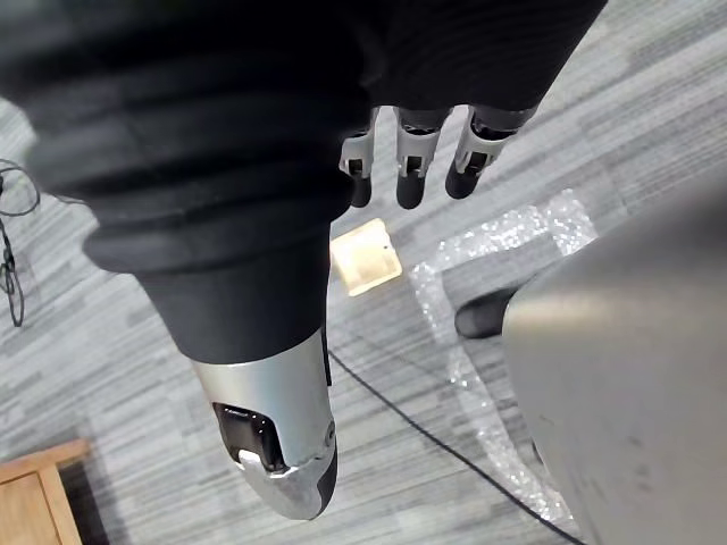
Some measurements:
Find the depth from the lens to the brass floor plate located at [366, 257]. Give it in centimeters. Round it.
Close to 65 cm.
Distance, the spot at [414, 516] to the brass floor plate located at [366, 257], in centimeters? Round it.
Just about 47 cm.
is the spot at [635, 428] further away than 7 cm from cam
Yes
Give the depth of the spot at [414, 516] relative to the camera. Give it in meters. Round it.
Somewhere near 0.60 m.
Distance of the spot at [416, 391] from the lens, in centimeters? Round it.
I'd say 61 cm.
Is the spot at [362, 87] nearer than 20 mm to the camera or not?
No
